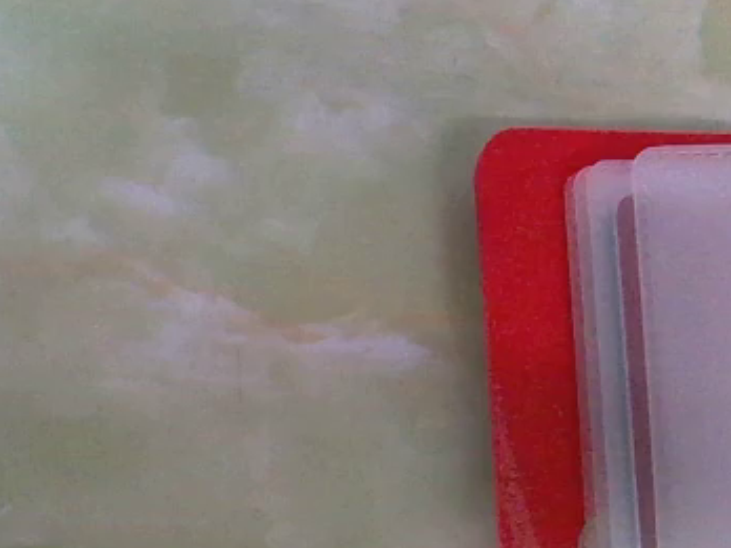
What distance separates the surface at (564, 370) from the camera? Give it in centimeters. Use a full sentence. The z-distance from the camera to the surface at (564, 370) is 10.6 cm.
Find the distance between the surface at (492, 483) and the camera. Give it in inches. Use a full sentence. From the viewpoint of this photo, the surface at (492, 483) is 4.2 in away.
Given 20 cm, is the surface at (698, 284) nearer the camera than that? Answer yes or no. yes
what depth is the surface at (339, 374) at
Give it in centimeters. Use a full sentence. The surface at (339, 374) sits 10.6 cm from the camera.
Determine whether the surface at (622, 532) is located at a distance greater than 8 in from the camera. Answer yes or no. no
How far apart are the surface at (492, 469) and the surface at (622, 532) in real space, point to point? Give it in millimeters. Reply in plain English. Straight-line distance, the surface at (492, 469) to the surface at (622, 532): 18 mm.
